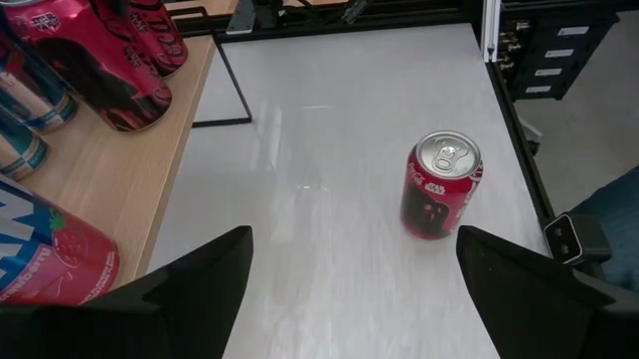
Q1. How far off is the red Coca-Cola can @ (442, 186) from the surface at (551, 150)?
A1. 50.5 in

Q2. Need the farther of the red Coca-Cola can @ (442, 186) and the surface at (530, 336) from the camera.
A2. the red Coca-Cola can @ (442, 186)

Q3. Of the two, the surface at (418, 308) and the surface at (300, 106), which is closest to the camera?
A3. the surface at (418, 308)

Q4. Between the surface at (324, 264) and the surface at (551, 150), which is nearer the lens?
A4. the surface at (324, 264)

